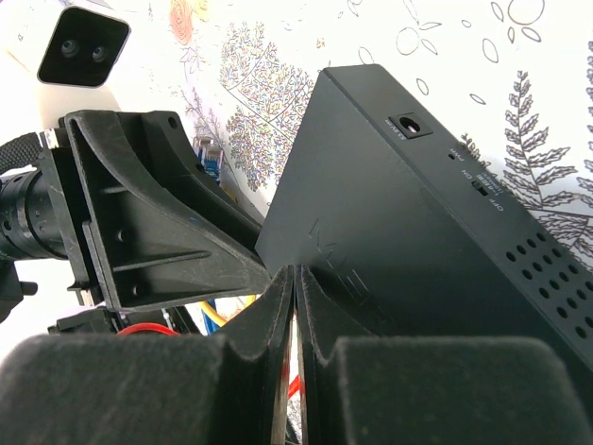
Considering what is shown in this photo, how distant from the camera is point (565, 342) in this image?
0.075 m

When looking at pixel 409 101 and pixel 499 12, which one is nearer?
pixel 499 12

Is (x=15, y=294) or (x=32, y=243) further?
(x=15, y=294)

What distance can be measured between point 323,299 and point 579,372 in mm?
74

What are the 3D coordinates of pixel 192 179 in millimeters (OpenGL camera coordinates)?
(-60, 25, -212)

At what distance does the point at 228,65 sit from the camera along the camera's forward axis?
0.206m

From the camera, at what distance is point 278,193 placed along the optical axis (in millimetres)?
150

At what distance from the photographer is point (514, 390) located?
0.031 meters

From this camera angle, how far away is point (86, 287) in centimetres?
18.5

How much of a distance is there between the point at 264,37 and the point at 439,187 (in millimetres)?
121

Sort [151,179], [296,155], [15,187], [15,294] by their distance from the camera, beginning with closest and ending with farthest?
[296,155] < [151,179] < [15,187] < [15,294]

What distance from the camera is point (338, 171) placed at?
0.385 feet

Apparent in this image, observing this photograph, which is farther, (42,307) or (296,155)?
(42,307)

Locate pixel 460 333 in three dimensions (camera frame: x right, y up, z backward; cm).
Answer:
(4.2, -2.8, -9.4)

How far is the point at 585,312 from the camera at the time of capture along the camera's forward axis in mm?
81

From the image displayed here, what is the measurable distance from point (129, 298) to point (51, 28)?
5.12 inches

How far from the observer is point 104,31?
0.610 feet

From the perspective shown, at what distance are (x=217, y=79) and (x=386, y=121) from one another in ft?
0.488

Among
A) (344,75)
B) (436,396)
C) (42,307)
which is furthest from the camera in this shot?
(42,307)

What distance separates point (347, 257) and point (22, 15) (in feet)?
0.604

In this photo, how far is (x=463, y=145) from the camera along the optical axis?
0.352 feet

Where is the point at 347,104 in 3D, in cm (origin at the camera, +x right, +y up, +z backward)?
(1.5, 3.4, -10.6)

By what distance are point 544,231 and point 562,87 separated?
3.5cm
